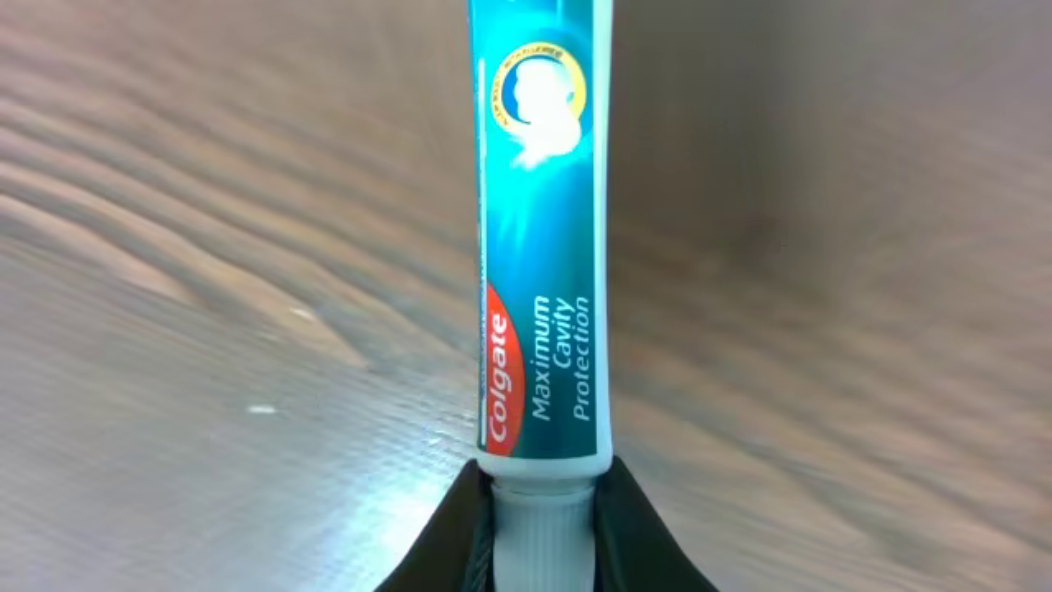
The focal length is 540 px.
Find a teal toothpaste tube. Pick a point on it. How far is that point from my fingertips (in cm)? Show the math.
Where the fingertips would meet: at (525, 486), depth ≈ 9.5 cm
Teal toothpaste tube: at (538, 38), depth ≈ 7.5 cm
Ahead = object depth - fingertip depth = 7.5 - 9.5 = -2.0 cm
Right of the fingertips ≈ 0.2 cm
Down from the fingertips ≈ -7.0 cm
Total distance = √(ahead² + right² + down²) = √((-2.0)² + 0.2² + (-7.0)²) = 7.3 cm
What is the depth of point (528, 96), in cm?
7.6
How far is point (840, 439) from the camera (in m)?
0.154
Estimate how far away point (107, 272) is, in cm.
16.7
